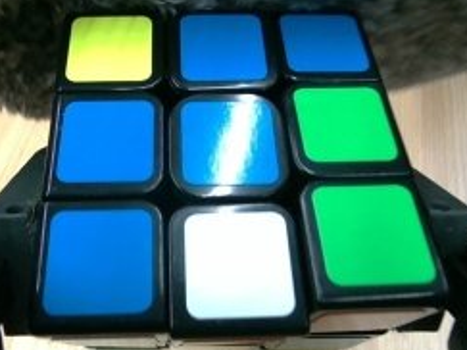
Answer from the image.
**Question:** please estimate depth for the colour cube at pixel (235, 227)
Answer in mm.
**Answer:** 68 millimetres.

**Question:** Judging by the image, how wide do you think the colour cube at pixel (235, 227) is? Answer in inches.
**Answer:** 2.5 inches.

